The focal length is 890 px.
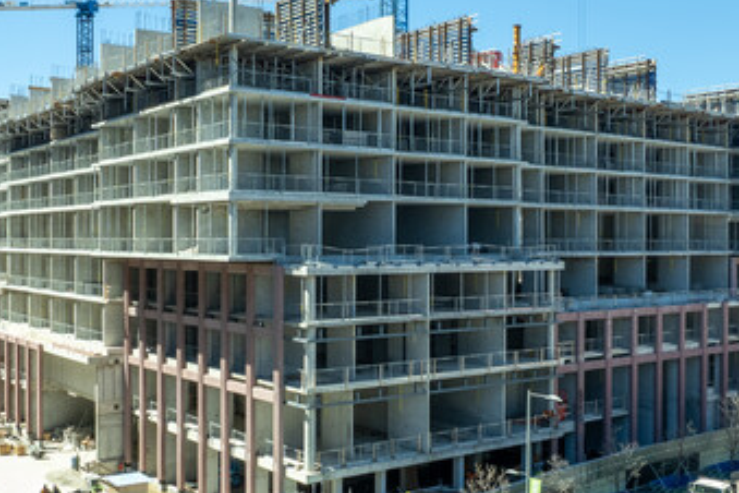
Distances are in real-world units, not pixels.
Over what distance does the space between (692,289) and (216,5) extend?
47039 mm

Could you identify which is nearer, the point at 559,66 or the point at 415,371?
the point at 415,371

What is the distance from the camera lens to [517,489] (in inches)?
1693

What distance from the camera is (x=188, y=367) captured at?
166ft

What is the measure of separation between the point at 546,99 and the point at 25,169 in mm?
41493

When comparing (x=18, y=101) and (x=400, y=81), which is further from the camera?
(x=18, y=101)

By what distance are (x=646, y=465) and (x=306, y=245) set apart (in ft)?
80.4

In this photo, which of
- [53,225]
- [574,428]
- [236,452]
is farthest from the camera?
[53,225]

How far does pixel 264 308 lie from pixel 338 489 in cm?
998

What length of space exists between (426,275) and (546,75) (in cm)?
2190

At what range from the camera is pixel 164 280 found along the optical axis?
53.5 m

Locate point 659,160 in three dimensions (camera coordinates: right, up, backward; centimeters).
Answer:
(2274, 672, -7052)

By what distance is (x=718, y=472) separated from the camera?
173 ft

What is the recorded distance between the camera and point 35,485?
54.2 metres

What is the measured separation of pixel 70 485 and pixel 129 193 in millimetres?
17927

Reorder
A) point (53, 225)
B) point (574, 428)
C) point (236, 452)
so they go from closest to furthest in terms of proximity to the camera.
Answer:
1. point (236, 452)
2. point (574, 428)
3. point (53, 225)

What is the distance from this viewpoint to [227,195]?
4293cm

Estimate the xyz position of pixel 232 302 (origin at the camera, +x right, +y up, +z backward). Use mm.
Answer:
(-7456, -3026, -47810)

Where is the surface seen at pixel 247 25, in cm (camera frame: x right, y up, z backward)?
(-610, 1100, -4461)

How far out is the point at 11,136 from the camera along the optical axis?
73.8 metres

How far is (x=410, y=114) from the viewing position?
165ft

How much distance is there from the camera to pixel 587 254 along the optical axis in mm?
61666

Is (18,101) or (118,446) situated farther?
(18,101)
